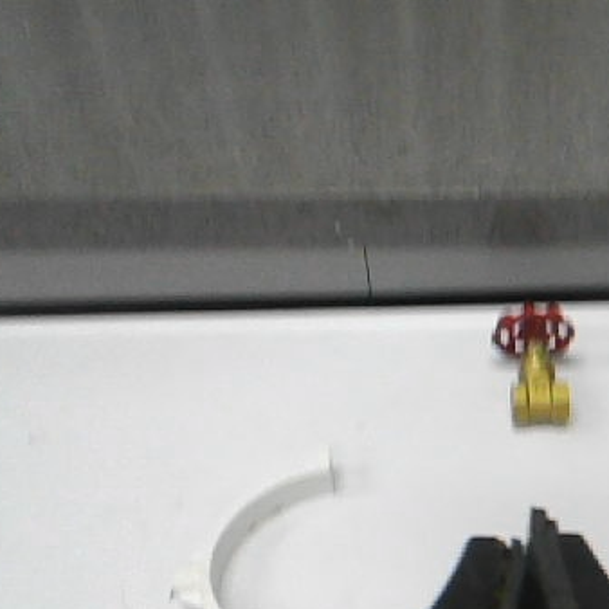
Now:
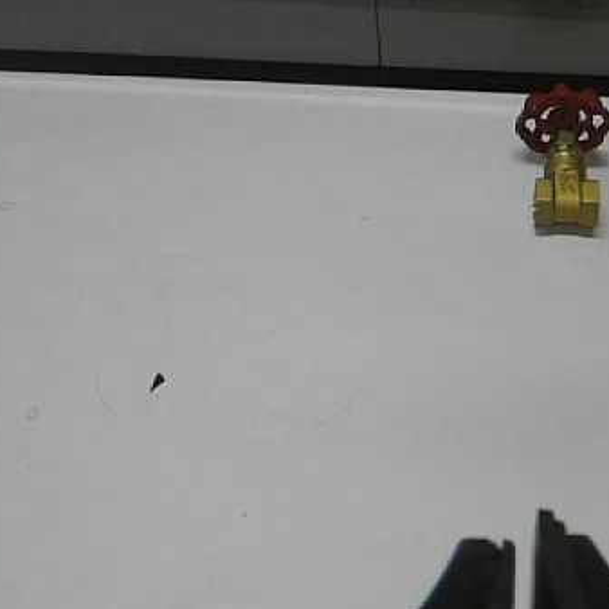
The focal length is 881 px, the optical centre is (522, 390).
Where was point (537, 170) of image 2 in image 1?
[512, 376]
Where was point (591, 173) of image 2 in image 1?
[560, 376]
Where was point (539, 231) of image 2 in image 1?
[517, 430]
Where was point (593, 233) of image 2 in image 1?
[566, 426]
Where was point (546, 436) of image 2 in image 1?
out of view
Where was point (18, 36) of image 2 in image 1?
[49, 290]
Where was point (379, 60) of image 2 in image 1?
[368, 291]
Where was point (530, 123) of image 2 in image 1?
[503, 338]
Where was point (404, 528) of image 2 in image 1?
out of view
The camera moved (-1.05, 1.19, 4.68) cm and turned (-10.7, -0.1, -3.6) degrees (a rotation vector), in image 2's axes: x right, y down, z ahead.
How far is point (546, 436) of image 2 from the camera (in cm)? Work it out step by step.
In image 1: out of view, so can't triangulate
Depth by eye: about 39.2 cm
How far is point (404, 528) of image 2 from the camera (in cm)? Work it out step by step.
In image 1: out of view, so can't triangulate
Depth by eye: about 36.0 cm
